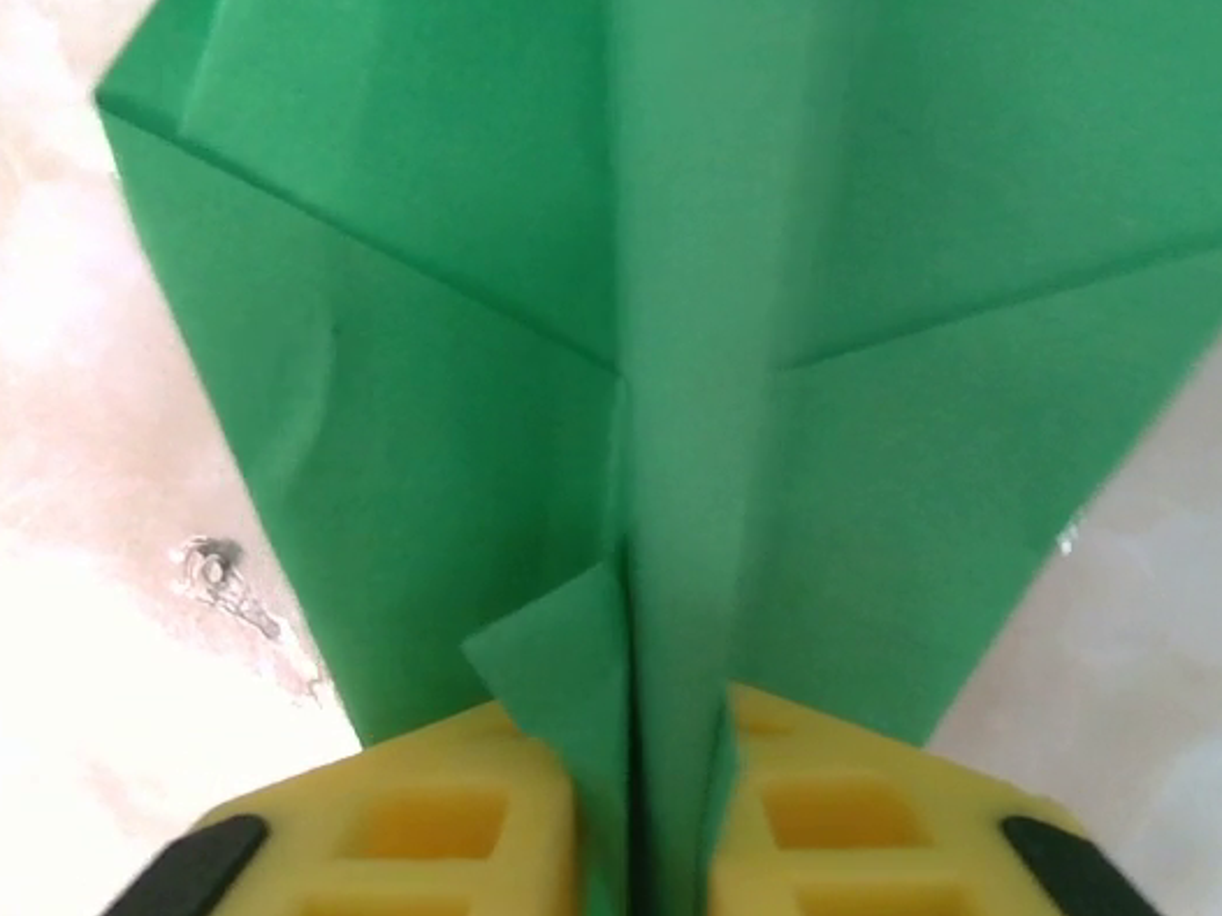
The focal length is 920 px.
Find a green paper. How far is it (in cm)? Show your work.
Position in the image: (743, 205)
Endpoints: (198, 365), (1190, 365)
Size in the image = 1190 - 198 = 992 px
True size ≈ 9.9 cm
Distance from the camera = focal length · true size / size in the image = 920 · 9.9 / 992 = 9.2 cm
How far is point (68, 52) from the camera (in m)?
0.09
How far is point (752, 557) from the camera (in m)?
0.09
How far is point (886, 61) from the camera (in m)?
0.09
